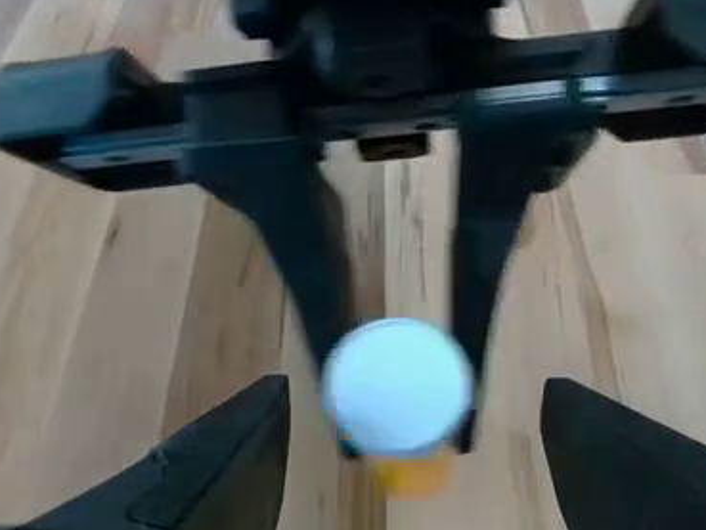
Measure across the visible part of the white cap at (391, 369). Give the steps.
True size ~ 2.3 cm
Opposite edges: (376, 323), (417, 448)
Apparent size = sqrt((417 - 376)**2 + (448 - 323)**2) = 132 px
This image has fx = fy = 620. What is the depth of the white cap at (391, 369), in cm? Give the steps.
Depth = focal length * true size / apparent size = 620 * 2.3 / 132 = 10.8 cm
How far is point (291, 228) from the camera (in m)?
0.147
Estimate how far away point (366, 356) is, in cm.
10.8
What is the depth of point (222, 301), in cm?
27.2
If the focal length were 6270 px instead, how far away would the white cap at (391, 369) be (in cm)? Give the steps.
Depth = focal length * true size / apparent size = 6270 * 2.3 / 132 = 109.2 cm
